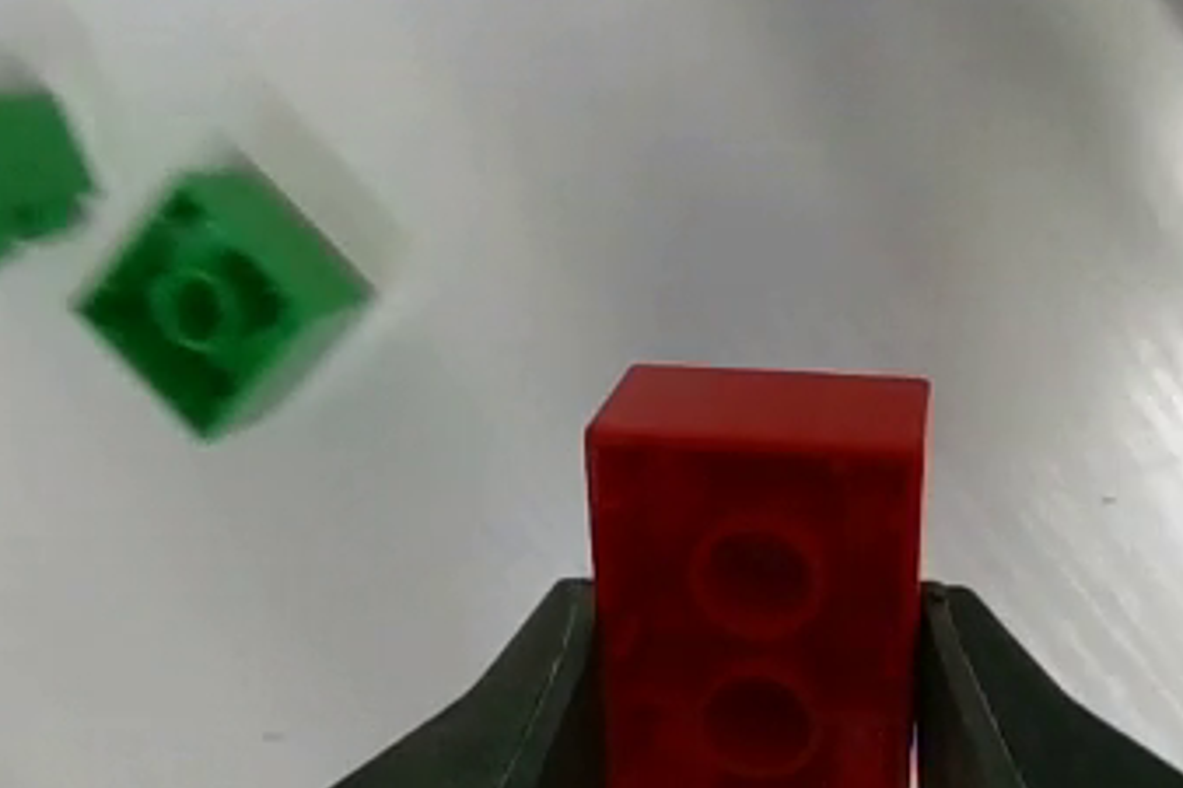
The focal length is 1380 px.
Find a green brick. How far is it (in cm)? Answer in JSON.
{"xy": [225, 299], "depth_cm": 22.0}
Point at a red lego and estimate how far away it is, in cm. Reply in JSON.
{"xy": [754, 499], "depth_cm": 12.4}
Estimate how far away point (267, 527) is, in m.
0.25
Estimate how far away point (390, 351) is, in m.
0.24
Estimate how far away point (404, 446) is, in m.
0.24
